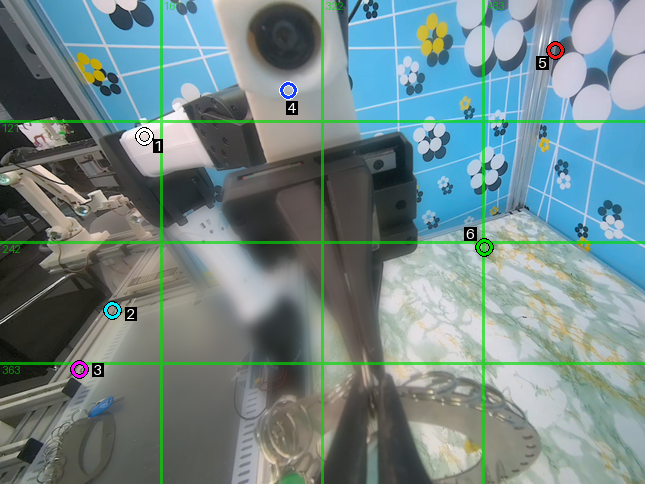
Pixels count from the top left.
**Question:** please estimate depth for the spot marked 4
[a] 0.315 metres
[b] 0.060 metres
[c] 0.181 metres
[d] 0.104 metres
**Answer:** [d] 0.104 metres

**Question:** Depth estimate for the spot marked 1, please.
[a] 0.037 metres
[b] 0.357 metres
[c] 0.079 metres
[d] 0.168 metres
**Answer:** [b] 0.357 metres

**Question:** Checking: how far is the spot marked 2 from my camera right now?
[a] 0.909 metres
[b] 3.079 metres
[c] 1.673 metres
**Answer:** [a] 0.909 metres

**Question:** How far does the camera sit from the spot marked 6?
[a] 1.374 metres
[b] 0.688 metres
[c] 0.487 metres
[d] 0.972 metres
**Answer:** [b] 0.688 metres

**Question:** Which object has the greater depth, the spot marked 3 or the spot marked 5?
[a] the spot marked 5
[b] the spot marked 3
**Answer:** [b] the spot marked 3

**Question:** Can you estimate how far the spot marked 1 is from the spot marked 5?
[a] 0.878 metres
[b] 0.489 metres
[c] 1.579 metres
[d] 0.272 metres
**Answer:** [a] 0.878 metres

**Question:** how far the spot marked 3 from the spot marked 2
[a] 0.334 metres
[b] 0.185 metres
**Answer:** [b] 0.185 metres

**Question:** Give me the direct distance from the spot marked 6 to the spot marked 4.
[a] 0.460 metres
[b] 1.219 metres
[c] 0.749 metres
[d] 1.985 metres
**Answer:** [c] 0.749 metres

